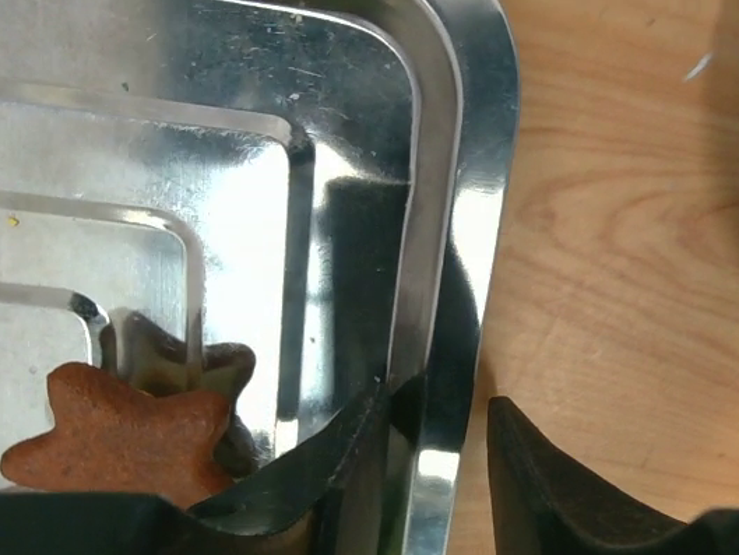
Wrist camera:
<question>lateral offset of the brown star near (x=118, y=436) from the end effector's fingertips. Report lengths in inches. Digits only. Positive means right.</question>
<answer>-2.7</answer>
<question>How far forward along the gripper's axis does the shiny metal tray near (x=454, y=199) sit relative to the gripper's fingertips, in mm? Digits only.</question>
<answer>19</answer>
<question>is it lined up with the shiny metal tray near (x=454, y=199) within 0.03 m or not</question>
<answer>No.</answer>
